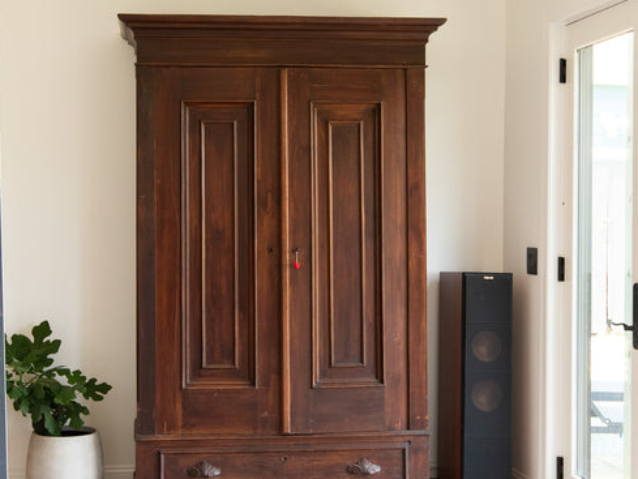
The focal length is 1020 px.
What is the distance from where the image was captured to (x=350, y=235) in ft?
15.3

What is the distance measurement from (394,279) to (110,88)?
1672mm

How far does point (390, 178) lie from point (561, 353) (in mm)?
1093

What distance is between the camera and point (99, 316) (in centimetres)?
504

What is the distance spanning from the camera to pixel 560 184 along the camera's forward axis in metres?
4.54

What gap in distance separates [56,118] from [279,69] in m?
1.17

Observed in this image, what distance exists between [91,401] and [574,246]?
2377 mm

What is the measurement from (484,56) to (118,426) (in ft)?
8.51

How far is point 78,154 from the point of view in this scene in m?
5.00

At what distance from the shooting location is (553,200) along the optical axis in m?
4.55

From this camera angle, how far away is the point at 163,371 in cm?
461

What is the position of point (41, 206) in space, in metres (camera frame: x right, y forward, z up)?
(-1.35, 5.00, 0.16)

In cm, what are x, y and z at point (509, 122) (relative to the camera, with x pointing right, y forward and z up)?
(95, 509, 59)

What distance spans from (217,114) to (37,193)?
3.42ft

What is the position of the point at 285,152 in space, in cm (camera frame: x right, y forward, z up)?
(-15, 459, 39)

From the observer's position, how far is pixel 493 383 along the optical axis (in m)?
4.76

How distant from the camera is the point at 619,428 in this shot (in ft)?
13.4

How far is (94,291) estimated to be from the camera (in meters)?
5.03
